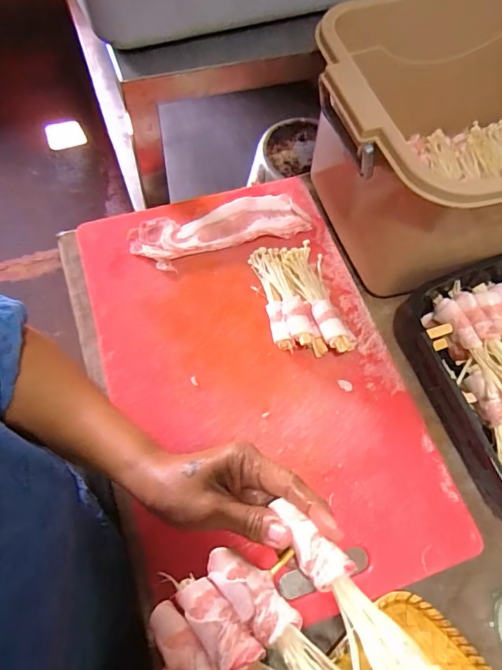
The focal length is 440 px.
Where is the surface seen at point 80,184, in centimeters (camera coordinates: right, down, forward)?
(-59.0, -52.0, 152.9)

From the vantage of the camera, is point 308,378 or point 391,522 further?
point 308,378

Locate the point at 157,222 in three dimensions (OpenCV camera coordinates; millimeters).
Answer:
(-106, -127, 500)

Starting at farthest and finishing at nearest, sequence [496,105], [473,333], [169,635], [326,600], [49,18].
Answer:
1. [49,18]
2. [496,105]
3. [473,333]
4. [326,600]
5. [169,635]

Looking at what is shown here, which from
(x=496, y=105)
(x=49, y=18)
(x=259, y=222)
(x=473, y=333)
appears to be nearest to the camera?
(x=473, y=333)

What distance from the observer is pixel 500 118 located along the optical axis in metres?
0.57

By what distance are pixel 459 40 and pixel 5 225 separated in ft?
4.55

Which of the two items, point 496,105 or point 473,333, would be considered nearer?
point 473,333

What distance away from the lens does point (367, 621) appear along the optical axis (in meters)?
0.24

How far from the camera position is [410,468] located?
40.0 cm

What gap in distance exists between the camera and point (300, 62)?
1.476 ft

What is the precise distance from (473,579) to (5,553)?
36.0 centimetres

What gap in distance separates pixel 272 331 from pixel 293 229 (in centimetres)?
13.6

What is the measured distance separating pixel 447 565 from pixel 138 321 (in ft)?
1.17

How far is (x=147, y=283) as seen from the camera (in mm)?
474

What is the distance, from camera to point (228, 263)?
487 millimetres

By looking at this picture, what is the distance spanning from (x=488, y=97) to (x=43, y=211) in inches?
53.47

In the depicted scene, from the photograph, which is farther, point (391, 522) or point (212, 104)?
point (212, 104)

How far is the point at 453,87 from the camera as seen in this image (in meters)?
0.52

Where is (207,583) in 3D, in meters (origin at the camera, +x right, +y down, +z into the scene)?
(-0.026, 0.150, 0.268)

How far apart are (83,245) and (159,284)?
10.1 cm

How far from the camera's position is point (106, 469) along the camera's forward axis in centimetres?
31.3

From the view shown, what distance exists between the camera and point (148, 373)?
42.9 cm
